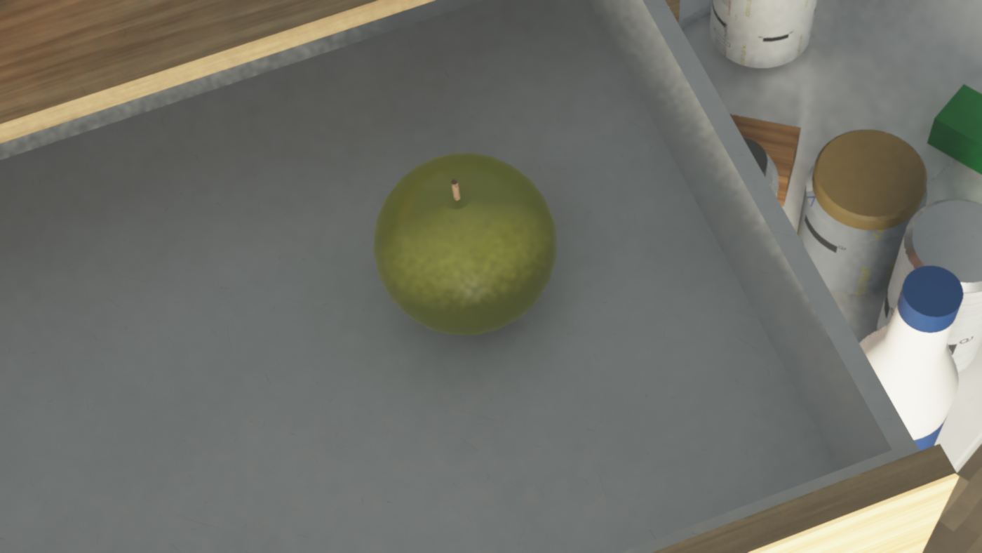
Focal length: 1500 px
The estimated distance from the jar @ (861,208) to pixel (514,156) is 38 centimeters.
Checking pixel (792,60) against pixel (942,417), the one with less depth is pixel (942,417).
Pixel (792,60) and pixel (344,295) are 61 centimeters apart.
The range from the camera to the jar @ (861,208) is 94 centimeters.
